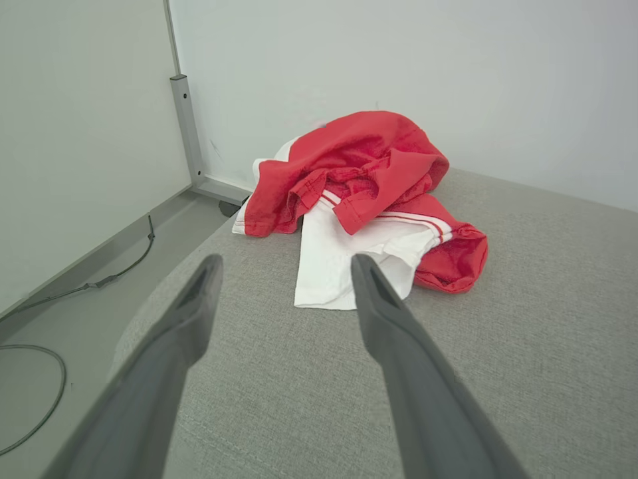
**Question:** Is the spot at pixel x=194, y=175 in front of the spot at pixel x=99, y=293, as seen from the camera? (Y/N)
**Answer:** N

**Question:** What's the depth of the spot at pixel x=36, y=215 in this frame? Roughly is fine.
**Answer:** Looking through the camera, the spot at pixel x=36, y=215 is about 0.51 m away.

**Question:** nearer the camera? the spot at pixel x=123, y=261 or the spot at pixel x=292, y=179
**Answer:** Of the spot at pixel x=123, y=261 and the spot at pixel x=292, y=179, the one in front from the camera's view is the spot at pixel x=292, y=179.

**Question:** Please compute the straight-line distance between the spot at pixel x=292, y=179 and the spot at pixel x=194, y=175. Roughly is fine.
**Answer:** The straight-line distance between the spot at pixel x=292, y=179 and the spot at pixel x=194, y=175 is 0.66 m.

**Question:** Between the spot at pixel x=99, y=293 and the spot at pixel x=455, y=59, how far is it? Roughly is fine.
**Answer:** distance from the spot at pixel x=455, y=59 to the spot at pixel x=99, y=293 is roughly 0.83 m

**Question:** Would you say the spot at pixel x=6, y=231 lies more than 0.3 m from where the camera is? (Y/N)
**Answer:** Y

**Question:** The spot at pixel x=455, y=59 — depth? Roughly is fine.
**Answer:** The spot at pixel x=455, y=59 appears at a camera distance of 0.57 m.

